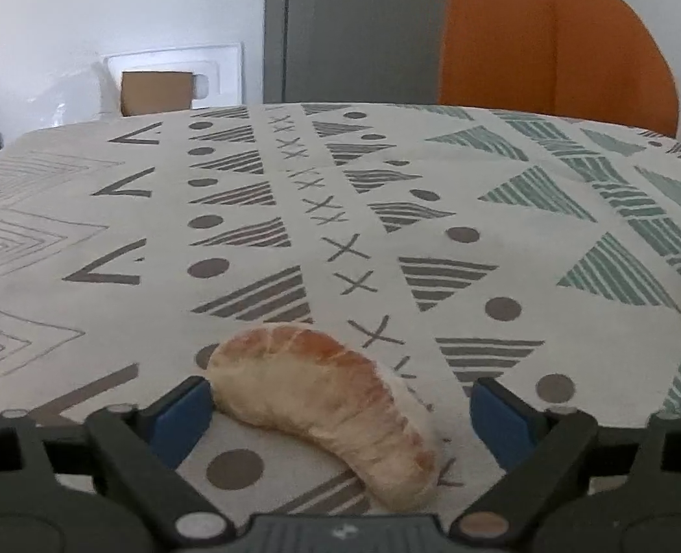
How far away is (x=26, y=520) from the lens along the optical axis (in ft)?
0.172

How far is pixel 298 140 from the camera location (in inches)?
13.28

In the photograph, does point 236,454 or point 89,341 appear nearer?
point 236,454

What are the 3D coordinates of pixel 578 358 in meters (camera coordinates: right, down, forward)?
(0.103, 0.036, 0.189)

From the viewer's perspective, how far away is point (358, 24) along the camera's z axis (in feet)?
4.716

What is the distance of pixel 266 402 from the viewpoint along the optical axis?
15.4cm

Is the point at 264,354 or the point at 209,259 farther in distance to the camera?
the point at 209,259

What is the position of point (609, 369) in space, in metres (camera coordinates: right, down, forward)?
(0.117, 0.041, 0.184)

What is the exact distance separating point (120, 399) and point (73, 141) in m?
0.272

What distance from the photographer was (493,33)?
60.1 cm

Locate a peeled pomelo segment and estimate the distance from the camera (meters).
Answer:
(329, 408), 0.150 meters

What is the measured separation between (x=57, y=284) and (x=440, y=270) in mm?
184

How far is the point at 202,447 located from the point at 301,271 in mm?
93

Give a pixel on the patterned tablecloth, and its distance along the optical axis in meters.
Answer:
(24, 240), 0.230 meters

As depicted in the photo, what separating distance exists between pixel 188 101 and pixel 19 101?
2.088 ft

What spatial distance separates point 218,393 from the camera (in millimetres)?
159

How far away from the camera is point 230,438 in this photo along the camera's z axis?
0.501 feet

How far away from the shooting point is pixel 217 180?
0.938ft
